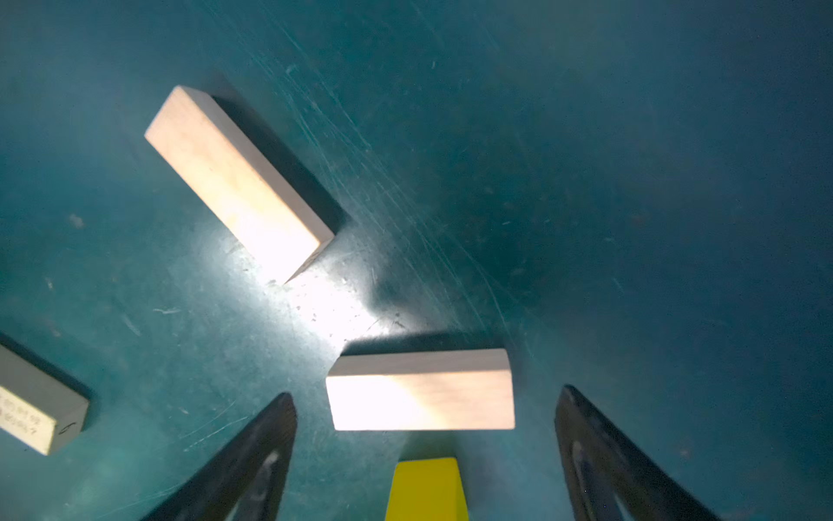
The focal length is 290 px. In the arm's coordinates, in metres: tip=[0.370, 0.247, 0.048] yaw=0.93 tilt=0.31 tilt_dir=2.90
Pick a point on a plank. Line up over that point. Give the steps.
Plank: at (192, 133)
Where the gripper would land: (423, 360)
Offset right in the image: about -0.086 m
Offset up in the image: about 0.083 m
Image right, in the arm's axes = (cos(yaw), sin(yaw)) = (cos(0.93), sin(0.93)) = (0.598, 0.802)
Image up, in the arm's axes = (-sin(yaw), cos(yaw)) = (-0.802, 0.598)
Move = offset right * image right + offset up * image up = -0.086 * (0.598, 0.802) + 0.083 * (-0.802, 0.598) = (-0.118, -0.019) m
Goal = tip + move = (0.370, 0.247) + (-0.118, -0.019) = (0.252, 0.228) m
Distance to move = sqrt((-0.118)^2 + (-0.019)^2) = 0.120 m
Lined up before moving (within 0.02 m)? 0.120 >= 0.02, so no
